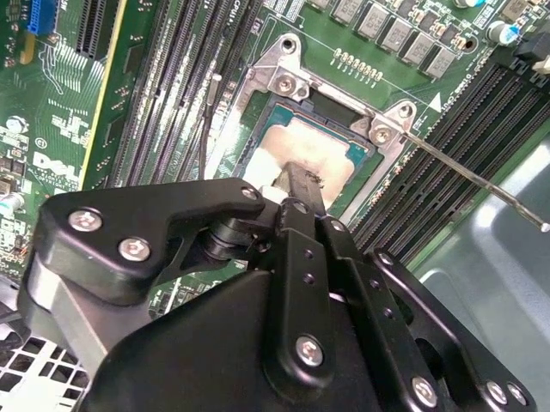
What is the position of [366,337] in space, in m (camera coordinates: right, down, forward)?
(0.022, 0.031, 0.079)

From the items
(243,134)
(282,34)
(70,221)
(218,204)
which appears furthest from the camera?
(243,134)

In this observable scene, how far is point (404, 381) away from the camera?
0.066 metres

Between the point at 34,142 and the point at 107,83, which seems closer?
the point at 107,83

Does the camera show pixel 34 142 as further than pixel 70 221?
Yes

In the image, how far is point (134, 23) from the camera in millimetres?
109

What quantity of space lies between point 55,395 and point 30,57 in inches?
8.40

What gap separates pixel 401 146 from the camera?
0.152 m

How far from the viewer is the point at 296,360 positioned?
5.9 centimetres

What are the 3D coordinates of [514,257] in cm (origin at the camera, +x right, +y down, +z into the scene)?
(10.4, 2.3, 14.6)

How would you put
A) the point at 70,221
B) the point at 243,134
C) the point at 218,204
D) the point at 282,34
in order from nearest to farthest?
1. the point at 70,221
2. the point at 218,204
3. the point at 282,34
4. the point at 243,134

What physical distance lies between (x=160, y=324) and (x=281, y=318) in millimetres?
23

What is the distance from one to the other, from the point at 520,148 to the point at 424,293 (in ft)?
0.305

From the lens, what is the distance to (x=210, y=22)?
127 millimetres

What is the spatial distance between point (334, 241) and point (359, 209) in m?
0.060

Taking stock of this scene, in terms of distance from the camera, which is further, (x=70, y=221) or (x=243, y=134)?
(x=243, y=134)

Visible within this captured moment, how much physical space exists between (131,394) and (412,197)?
0.484 feet

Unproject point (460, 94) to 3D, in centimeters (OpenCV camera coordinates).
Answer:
(7.8, -4.6, 14.1)

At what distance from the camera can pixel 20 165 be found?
0.531 ft

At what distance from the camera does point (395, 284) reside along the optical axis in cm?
10.9

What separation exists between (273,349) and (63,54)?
0.466 ft

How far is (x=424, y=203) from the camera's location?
16.8cm

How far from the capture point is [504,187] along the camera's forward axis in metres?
0.163
